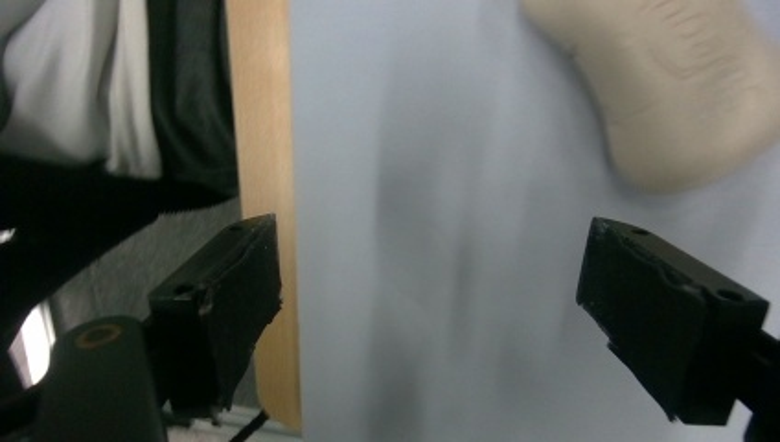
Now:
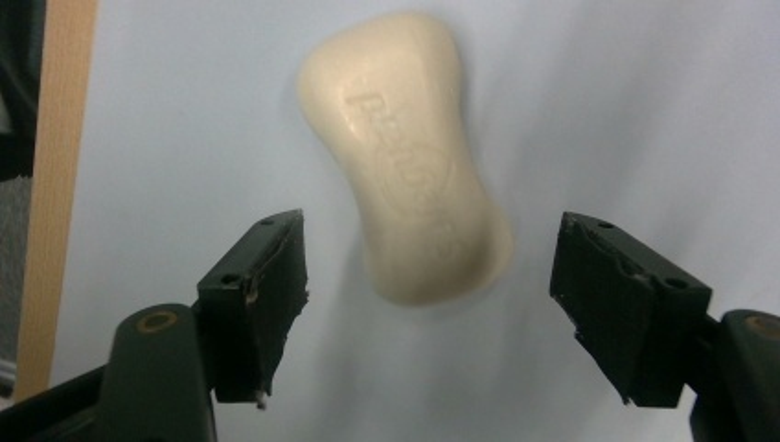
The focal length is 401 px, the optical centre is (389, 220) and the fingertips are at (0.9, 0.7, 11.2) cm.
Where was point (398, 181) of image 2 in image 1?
[670, 37]
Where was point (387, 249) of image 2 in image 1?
[658, 123]
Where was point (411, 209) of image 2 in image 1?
[689, 63]
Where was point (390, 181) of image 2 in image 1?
[661, 40]
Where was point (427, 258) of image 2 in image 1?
[712, 118]
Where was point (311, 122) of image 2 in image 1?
[538, 19]
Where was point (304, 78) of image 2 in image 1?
out of view
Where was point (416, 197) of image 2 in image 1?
[697, 48]
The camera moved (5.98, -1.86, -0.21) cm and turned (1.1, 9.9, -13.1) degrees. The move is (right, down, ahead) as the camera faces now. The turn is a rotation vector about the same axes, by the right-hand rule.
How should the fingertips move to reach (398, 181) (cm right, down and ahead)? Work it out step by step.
Same point in image 1: (670, 37)
Lens distortion: small
Without the rotation = (670, 37) rotated by (-1.1, -9.9, 13.1) degrees = (604, 118)
Shift in x = 604 − 398 = 206 px
Pixels from centre = 604 − 389 = 215 px
Depth = (focal length × move right − pixels from centre × move ahead) / shift = (401 × 5.98 − 215 × (-0.21)) / 206 = (2397.98 − (-45.15)) / 206 = 2443.13 / 206 = 11.9 cm
Right of the camera = (x − centre x) × depth / focal length = (398 − 389) × 11.9 / 401 = 0.3 cm
Down from the camera = (y − centre y) × depth / focal length = (181 − 220) × 11.9 / 401 = -1.2 cm
From the fingertips = (right, down, depth) − fingertips = (0.3, -1.2, 11.9) − (0.9, 0.7, 11.2) = (-0.6, -1.9, 0.7) cm
Between the fingers? maybe
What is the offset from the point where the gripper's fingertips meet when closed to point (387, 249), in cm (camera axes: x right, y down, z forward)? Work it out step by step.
Same point in image 1: (658, 123)
Lens distortion: small
Without the rotation = (658, 123) rotated by (-1.1, -9.9, 13.1) degrees = (579, 190)
Shift in x = 579 − 387 = 192 px
Pixels from centre = 579 − 389 = 190 px
Depth = (focal length × move right − pixels from centre × move ahead) / shift = (401 × 5.98 − 190 × (-0.21)) / 192 = (2397.98 − (-39.9)) / 192 = 2437.88 / 192 = 12.7 cm
Right of the camera = (x − centre x) × depth / focal length = (387 − 389) × 12.7 / 401 = -0.1 cm
Down from the camera = (y − centre y) × depth / focal length = (249 − 220) × 12.7 / 401 = 0.9 cm
From the fingertips = (right, down, depth) − fingertips = (-0.1, 0.9, 12.7) − (0.9, 0.7, 11.2) = (-1.0, 0.2, 1.5) cm
Between the fingers? maybe
